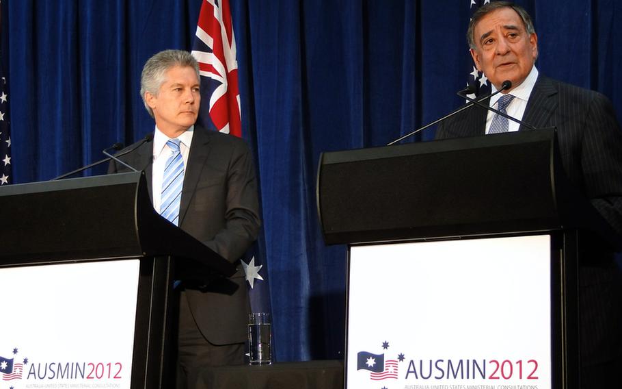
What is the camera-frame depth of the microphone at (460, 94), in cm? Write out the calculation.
Edge pixels: (392, 141), (510, 88)
Physical size parallel to the image plane ≈ 36.1 cm
Apparent size = √((510 − 392)² + (141 − 88)²) = 129 px
Focal length ≈ 790 px
Depth = focal length × physical size ÷ apparent size = 790 × 36.1 ÷ 129 = 221.1 cm
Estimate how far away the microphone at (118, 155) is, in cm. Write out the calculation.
Edge pixels: (50, 179), (149, 136)
Physical size parallel to the image plane ≈ 36.6 cm
Apparent size = √((149 − 50)² + (179 − 136)²) = 108 px
Depth = focal length × physical size ÷ apparent size = 790 × 36.6 ÷ 108 = 267.7 cm
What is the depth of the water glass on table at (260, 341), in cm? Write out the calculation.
Edge pixels: (259, 312), (260, 364)
Physical size parallel to the image plane ≈ 16.4 cm
Apparent size = √((260 − 259)² + (364 − 312)²) = 52 px
Depth = focal length × physical size ÷ apparent size = 790 × 16.4 ÷ 52 = 249.2 cm
